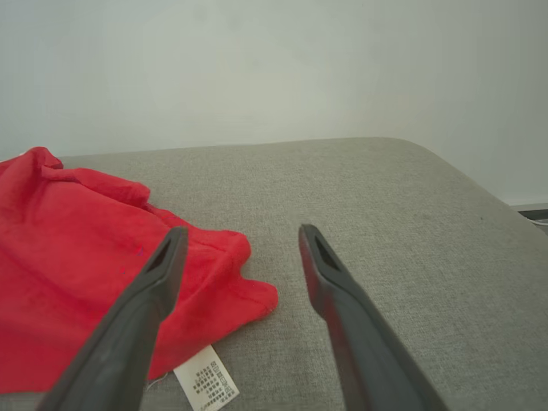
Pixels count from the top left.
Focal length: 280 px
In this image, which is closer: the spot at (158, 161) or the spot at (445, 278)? The spot at (445, 278)
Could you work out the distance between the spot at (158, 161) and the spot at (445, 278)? Approximately 34.6 centimetres
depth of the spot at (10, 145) Approximately 53.9 centimetres
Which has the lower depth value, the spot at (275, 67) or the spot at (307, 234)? The spot at (307, 234)
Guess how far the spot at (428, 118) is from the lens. Approximately 60.2 centimetres
